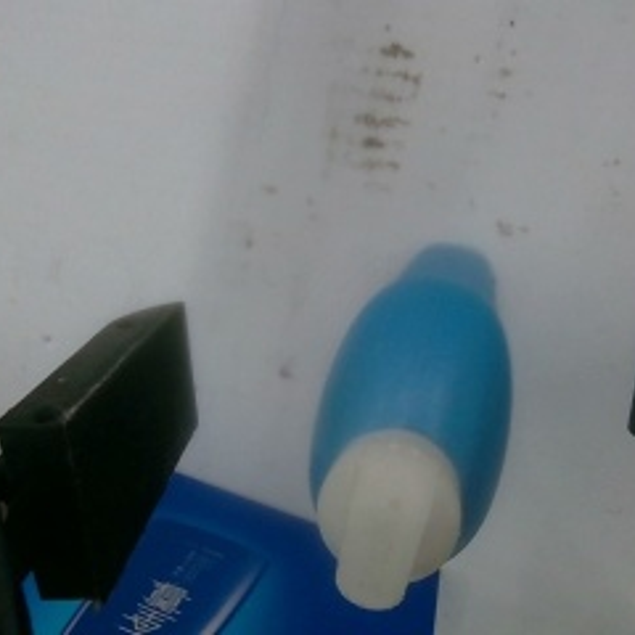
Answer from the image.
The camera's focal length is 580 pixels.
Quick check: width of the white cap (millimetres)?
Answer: about 32 mm
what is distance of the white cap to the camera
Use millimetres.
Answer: about 123 mm
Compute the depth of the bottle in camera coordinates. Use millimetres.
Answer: about 140 mm
